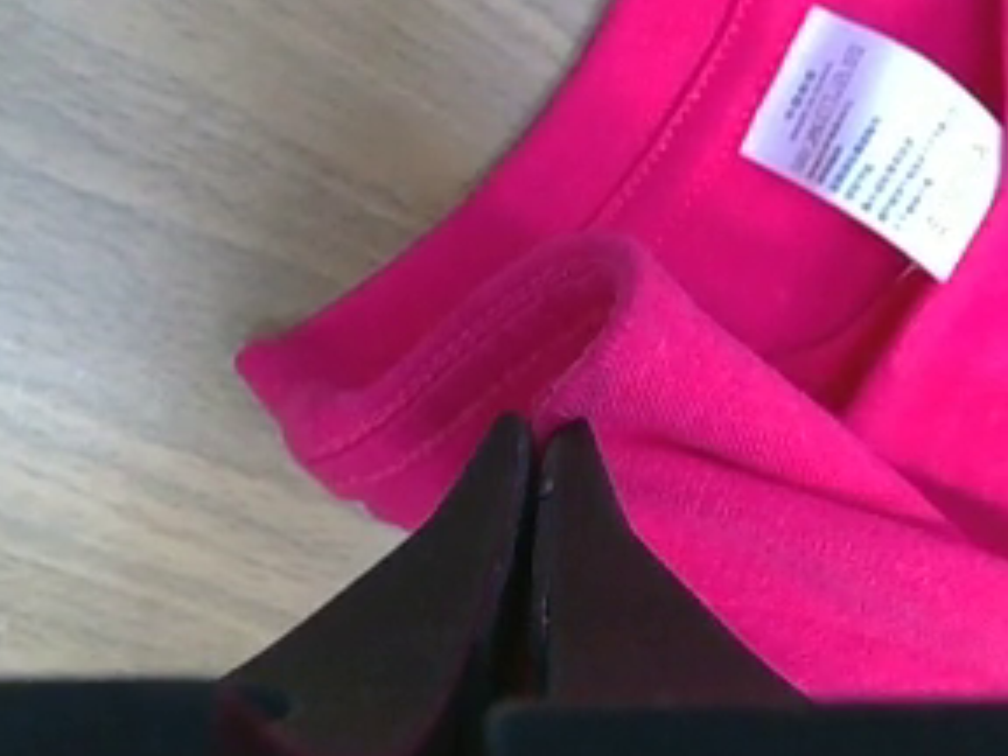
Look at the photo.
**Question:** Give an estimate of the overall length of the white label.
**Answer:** Approx. 4 cm.

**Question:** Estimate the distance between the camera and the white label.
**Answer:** Approx. 20 cm.

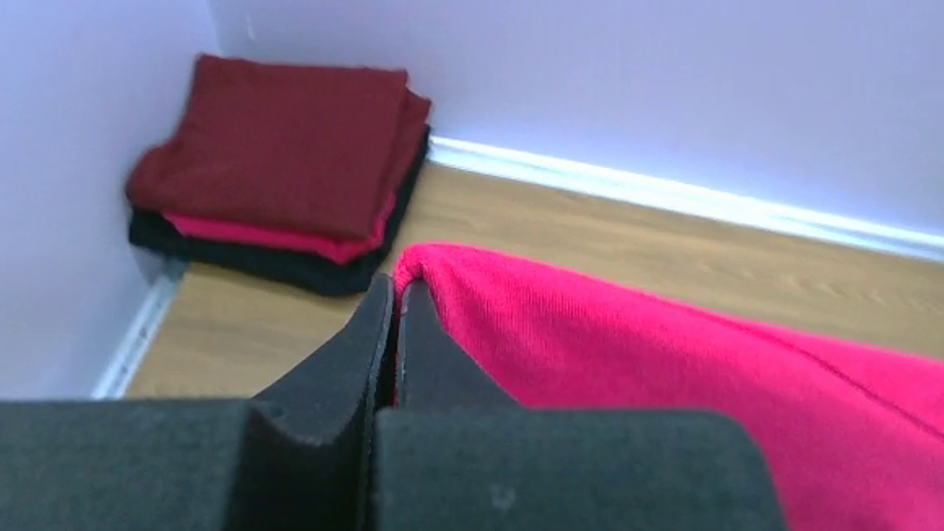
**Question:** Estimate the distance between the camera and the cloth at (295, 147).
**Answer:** Approx. 58 cm.

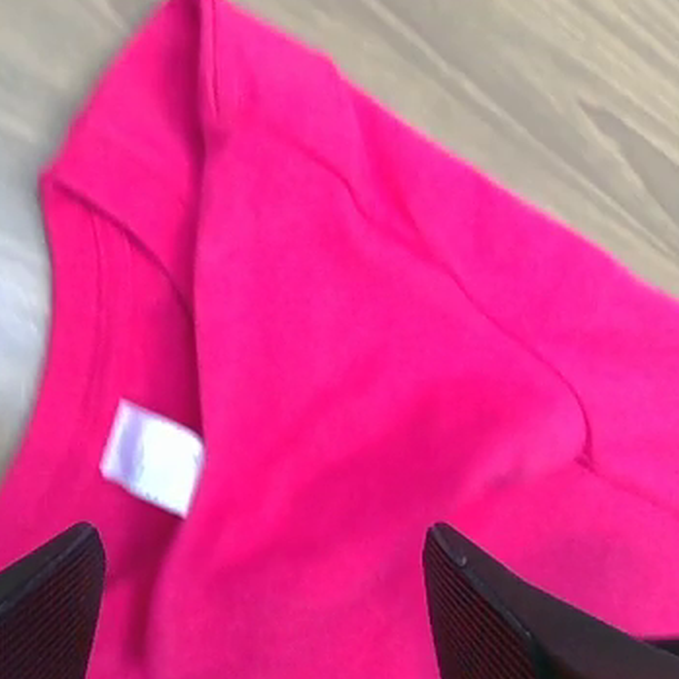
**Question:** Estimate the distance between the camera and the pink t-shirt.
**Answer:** Approx. 30 cm.

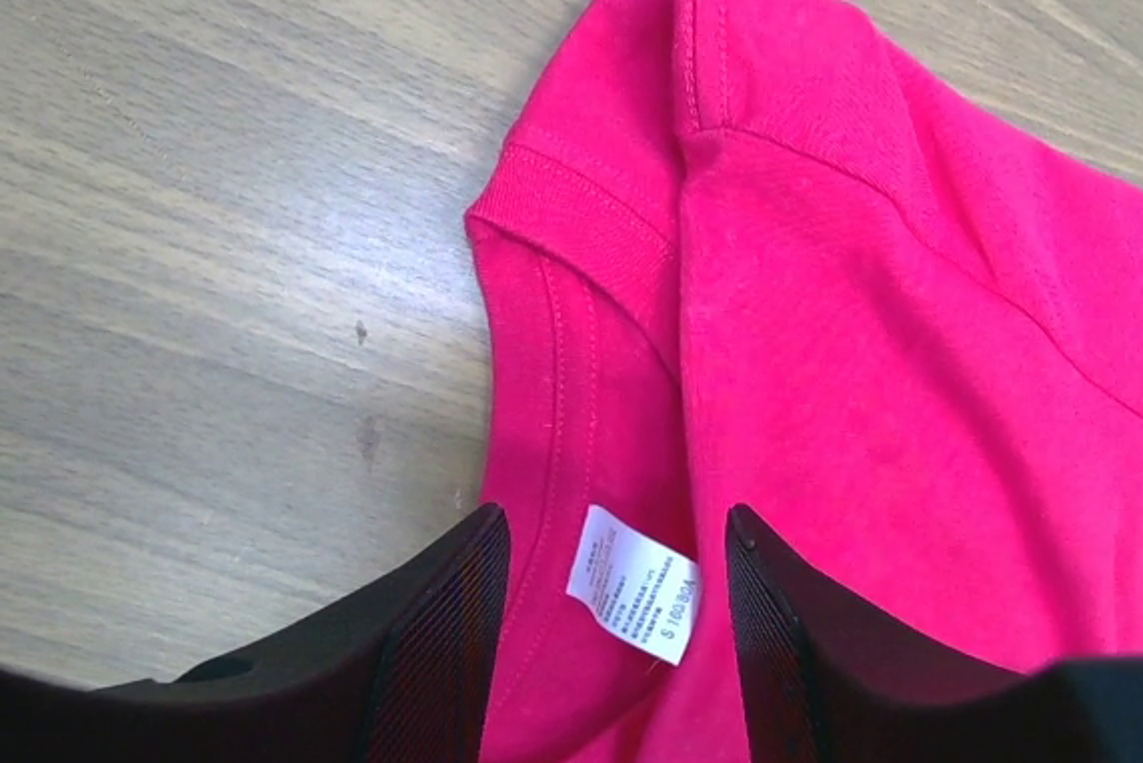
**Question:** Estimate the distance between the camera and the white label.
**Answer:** Approx. 19 cm.

